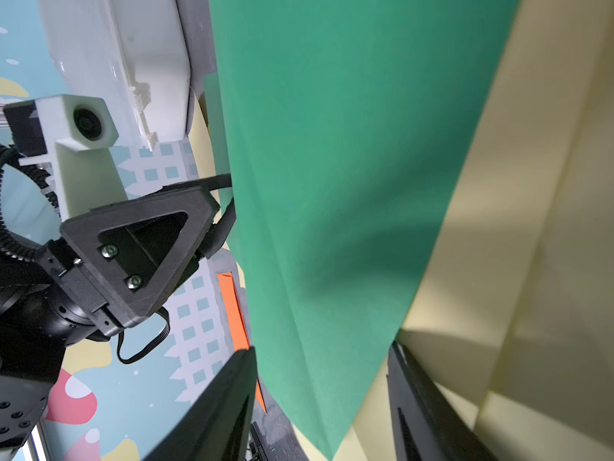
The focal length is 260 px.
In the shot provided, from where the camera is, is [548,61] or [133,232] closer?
[548,61]

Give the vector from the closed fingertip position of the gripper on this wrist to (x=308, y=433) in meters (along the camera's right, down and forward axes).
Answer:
(-0.004, 0.070, 0.068)

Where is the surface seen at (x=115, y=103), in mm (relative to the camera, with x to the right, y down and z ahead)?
(-248, -155, 342)

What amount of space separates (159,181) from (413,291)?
0.802m

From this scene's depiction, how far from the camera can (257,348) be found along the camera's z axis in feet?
0.605

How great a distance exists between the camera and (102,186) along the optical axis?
0.196m

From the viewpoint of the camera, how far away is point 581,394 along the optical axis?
0.166ft

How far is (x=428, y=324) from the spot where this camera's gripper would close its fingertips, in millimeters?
43

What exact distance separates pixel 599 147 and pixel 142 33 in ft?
1.298

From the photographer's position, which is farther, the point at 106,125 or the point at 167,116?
the point at 167,116

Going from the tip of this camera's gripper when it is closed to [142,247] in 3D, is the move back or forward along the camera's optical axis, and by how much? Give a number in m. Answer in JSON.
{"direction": "forward", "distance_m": 0.070}

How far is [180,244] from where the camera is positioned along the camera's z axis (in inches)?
6.03

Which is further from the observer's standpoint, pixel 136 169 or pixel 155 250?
pixel 136 169

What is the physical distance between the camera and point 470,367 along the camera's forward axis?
0.231 feet

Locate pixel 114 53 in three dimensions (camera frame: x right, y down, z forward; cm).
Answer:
(-20.9, -17.9, 28.5)

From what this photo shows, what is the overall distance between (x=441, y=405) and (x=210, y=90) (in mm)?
301

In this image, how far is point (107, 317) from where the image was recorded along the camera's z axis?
0.163m

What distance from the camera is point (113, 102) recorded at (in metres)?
0.341

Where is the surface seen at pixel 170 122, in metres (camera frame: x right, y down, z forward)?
(-0.229, -0.170, 0.439)

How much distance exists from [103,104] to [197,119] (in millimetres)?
187

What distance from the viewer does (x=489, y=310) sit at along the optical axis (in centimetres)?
6.1

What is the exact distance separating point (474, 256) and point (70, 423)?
923mm

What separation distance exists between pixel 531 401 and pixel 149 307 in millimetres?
175

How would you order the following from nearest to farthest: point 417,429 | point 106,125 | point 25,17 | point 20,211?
point 417,429 < point 106,125 < point 25,17 < point 20,211

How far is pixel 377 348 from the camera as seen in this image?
100 mm

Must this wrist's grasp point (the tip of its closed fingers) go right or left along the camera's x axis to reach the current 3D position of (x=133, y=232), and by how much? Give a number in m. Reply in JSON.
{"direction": "left", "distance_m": 0.113}

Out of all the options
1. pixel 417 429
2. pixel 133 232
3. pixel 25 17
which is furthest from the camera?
pixel 25 17
